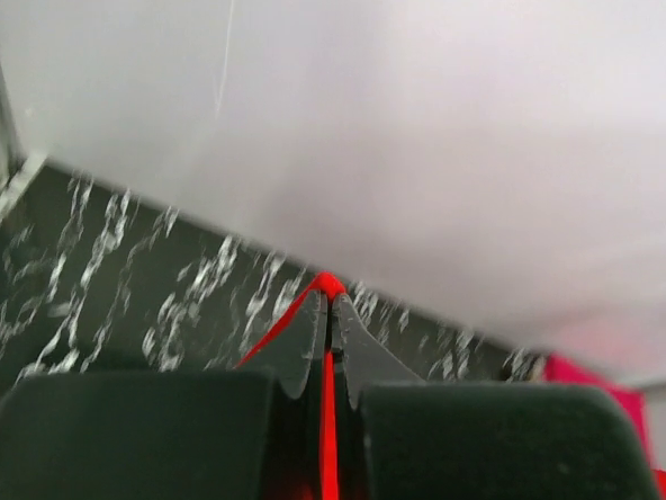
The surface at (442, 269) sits 655 millimetres from the camera.
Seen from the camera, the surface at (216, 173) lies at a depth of 557 millimetres.
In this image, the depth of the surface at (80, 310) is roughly 537 millimetres.
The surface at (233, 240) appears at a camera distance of 672 millimetres.
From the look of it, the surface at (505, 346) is 833 millimetres from the camera.
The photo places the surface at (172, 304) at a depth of 589 millimetres.
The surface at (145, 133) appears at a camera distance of 517 millimetres.
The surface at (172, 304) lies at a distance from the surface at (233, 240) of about 136 millimetres.
